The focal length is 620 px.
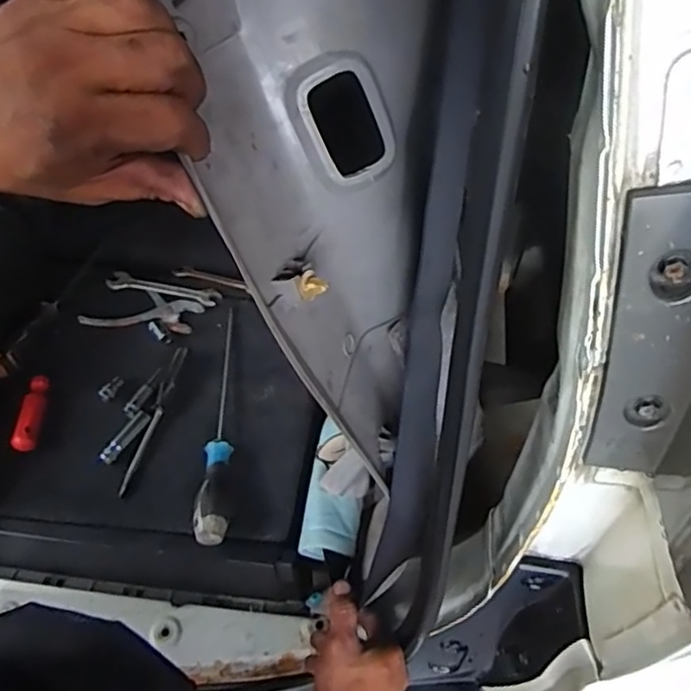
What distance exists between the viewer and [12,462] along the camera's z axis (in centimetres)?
64.1

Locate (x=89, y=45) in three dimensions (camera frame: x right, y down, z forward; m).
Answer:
(-0.107, -0.125, 0.258)

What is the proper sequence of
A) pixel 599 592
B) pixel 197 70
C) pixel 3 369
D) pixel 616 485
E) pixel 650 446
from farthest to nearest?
pixel 3 369, pixel 599 592, pixel 616 485, pixel 650 446, pixel 197 70

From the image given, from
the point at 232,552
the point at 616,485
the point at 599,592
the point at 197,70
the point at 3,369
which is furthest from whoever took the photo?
the point at 3,369

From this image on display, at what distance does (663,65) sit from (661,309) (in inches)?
4.14

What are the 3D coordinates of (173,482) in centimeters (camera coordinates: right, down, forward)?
(-18.1, 14.4, 64.9)

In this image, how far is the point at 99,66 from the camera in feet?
0.844

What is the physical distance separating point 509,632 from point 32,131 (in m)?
0.538

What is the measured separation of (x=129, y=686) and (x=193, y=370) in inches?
14.27

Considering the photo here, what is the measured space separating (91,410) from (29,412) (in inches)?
2.53

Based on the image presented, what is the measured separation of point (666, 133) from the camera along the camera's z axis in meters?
0.254

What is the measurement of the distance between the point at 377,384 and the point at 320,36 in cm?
25.5

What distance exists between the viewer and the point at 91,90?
10.29 inches

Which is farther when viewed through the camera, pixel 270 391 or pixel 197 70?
pixel 270 391

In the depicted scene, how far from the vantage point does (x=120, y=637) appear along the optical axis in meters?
0.453

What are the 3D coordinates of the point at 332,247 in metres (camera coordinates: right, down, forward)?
(-0.009, -0.065, 0.407)

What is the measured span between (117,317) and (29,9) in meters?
0.532

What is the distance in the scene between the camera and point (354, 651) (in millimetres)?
535

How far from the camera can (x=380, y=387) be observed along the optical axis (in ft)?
1.638

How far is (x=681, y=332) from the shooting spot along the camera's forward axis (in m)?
0.290

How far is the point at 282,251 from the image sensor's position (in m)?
0.370

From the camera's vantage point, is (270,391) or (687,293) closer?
(687,293)

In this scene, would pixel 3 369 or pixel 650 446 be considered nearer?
pixel 650 446
